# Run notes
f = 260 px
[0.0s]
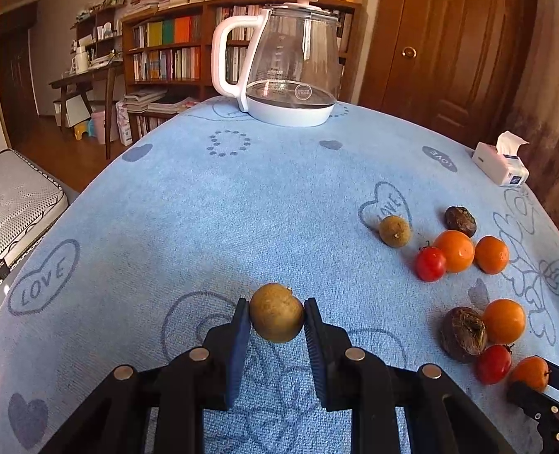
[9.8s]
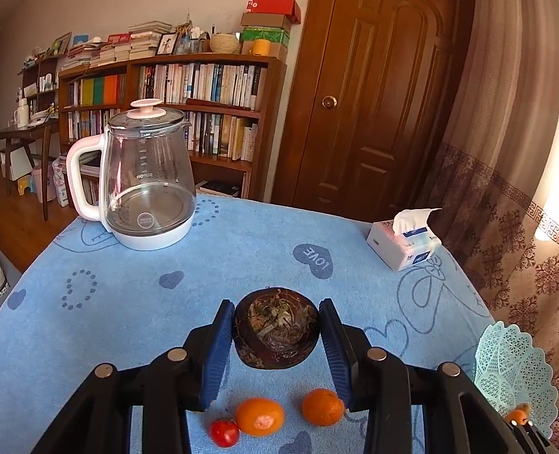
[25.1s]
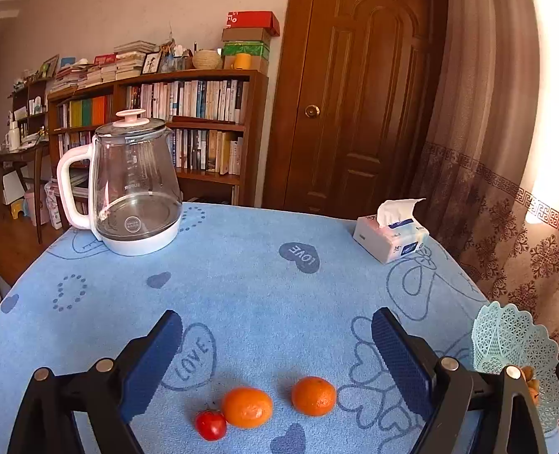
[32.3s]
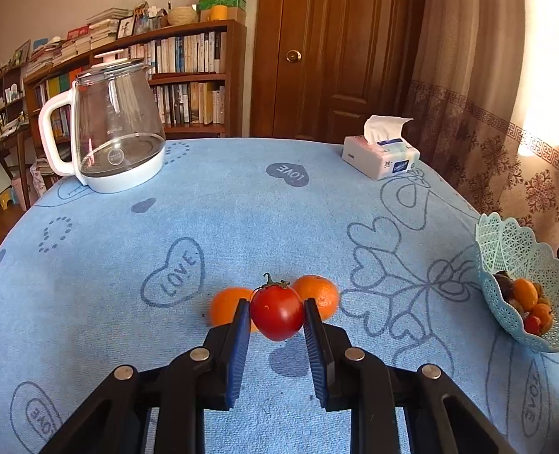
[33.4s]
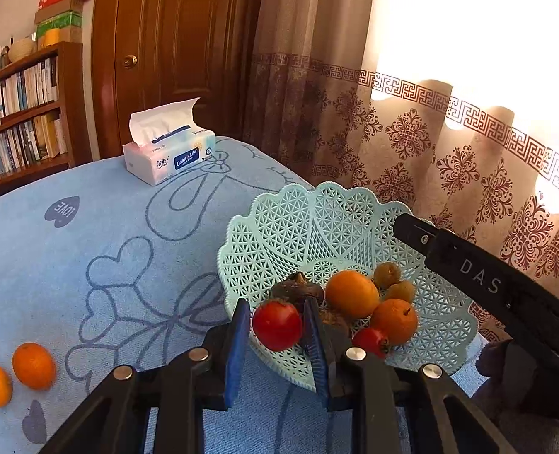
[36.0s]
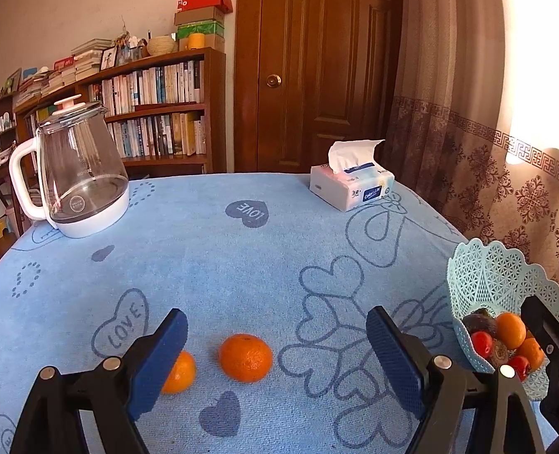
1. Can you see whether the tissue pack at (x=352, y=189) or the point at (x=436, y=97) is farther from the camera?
the point at (x=436, y=97)
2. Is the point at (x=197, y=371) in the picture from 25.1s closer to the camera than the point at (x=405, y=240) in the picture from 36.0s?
yes
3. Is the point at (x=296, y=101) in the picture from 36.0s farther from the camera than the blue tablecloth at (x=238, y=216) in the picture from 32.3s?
yes
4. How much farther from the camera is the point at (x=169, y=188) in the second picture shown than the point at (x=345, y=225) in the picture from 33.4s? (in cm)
6.0 cm
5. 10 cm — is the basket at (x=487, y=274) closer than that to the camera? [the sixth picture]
no
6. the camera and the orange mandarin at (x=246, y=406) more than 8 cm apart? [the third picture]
yes
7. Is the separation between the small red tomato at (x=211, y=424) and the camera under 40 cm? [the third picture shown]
yes
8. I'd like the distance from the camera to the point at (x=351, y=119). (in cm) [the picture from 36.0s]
120.7 cm
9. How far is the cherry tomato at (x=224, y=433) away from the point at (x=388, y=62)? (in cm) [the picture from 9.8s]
142.0 cm
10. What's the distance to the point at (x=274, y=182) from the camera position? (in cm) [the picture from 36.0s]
46.4 cm
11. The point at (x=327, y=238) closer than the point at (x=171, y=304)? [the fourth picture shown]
no
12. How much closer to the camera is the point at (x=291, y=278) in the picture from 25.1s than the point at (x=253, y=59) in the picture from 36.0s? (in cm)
73.2 cm
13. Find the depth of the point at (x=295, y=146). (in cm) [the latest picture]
130.8 cm
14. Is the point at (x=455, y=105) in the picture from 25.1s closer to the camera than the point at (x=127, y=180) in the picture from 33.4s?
no
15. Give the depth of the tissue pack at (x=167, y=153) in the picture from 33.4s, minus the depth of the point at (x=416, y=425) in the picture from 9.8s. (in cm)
14.2 cm
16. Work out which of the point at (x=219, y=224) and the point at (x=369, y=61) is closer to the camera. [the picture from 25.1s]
the point at (x=219, y=224)
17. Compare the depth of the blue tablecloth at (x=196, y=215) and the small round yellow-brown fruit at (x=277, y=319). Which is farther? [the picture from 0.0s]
the blue tablecloth
